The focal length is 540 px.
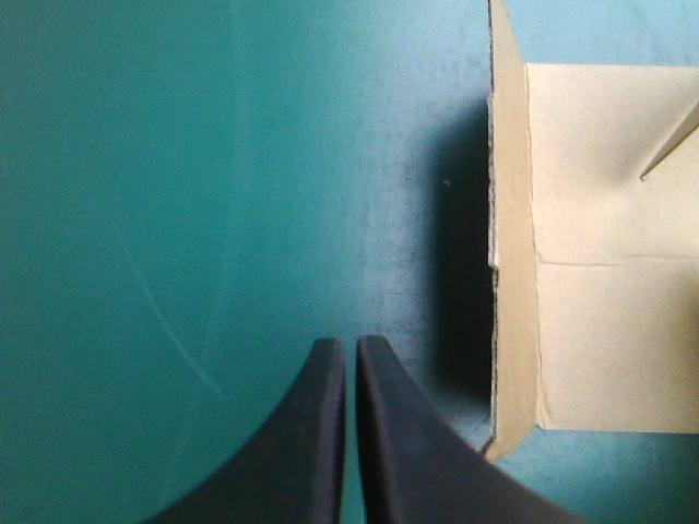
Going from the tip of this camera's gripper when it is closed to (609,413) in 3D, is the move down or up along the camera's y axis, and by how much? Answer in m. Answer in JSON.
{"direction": "down", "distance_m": 0.047}

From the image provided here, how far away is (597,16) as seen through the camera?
287mm

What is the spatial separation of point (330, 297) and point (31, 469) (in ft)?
0.503

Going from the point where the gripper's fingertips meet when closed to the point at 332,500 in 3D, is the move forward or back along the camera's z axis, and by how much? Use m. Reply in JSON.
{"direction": "back", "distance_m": 0.051}

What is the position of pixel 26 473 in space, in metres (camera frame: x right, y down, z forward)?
(-0.142, 0.106, 0.243)

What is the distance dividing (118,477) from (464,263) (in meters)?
0.184

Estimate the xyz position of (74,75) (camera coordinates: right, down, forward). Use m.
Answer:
(-0.142, -0.084, 0.286)

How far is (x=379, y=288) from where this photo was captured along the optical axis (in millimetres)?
258

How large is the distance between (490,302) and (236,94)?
0.166 metres

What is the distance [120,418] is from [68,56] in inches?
7.42

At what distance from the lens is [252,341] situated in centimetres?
25.3

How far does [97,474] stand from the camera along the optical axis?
24.2 cm

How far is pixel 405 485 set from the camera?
0.065 meters

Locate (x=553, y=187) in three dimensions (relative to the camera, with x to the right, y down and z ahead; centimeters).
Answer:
(10.1, -2.3, 26.4)

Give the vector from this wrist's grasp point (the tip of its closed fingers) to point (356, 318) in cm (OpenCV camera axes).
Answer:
(0.4, 0.8, 13.5)

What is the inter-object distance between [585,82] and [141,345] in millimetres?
254

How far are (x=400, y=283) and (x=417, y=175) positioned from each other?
5.5 cm

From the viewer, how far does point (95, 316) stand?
258 mm

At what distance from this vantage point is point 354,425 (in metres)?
0.241

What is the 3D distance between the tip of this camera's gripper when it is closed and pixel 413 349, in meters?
0.136

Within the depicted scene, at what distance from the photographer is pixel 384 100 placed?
0.279 meters

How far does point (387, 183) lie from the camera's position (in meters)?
0.269
